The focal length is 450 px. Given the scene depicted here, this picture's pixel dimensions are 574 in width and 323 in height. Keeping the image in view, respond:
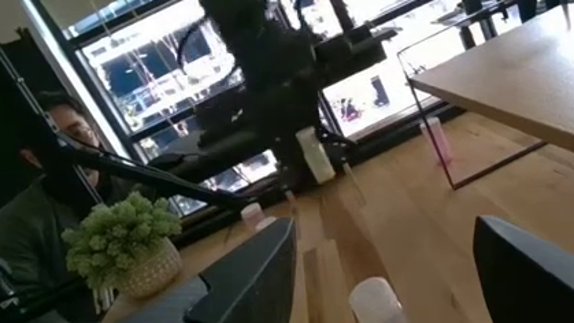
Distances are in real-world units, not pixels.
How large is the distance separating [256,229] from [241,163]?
0.398 meters

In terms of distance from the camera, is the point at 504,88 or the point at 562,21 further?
the point at 562,21

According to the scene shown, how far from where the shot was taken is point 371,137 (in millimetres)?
792

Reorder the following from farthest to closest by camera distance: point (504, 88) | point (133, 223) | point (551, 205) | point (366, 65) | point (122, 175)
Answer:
point (366, 65), point (122, 175), point (133, 223), point (551, 205), point (504, 88)

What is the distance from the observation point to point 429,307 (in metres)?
0.356

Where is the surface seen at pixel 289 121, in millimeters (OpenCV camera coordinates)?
(5, -46, 509)

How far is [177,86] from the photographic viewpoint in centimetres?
344.1

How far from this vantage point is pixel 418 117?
2.558 feet

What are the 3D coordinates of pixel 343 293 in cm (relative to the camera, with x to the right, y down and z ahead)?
(5.7, 13.1, 43.8)

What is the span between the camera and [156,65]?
339.2 cm

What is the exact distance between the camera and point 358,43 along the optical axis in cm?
113.4

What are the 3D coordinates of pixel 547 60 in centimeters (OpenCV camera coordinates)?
(19.9, -7.7, 31.5)

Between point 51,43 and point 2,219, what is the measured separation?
7.340 feet

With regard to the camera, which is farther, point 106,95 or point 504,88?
point 106,95

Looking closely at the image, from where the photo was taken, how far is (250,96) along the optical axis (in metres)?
0.468

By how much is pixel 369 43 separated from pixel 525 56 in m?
0.801

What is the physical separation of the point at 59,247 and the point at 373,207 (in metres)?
0.980

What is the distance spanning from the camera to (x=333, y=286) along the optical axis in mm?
460

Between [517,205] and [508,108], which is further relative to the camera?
[517,205]

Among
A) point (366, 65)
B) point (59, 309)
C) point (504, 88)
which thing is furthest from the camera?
point (366, 65)

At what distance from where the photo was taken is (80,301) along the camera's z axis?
82.2 cm

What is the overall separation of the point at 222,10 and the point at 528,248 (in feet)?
1.375

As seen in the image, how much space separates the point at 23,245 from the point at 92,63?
244.1 centimetres
